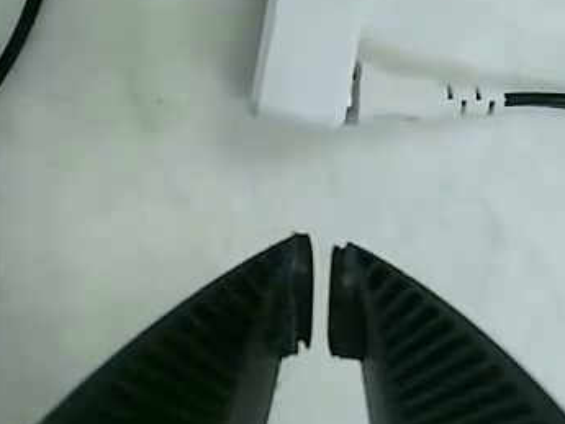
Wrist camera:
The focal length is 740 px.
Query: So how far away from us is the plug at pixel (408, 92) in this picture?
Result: That's 16.7cm.
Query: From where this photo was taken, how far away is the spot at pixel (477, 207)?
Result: I'd estimate 19.5cm.
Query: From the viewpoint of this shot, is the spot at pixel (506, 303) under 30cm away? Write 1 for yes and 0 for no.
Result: 1
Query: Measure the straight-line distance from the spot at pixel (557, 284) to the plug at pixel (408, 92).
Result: About 7.3cm apart.
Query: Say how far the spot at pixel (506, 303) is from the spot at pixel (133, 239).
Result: About 10.5cm, straight-line.
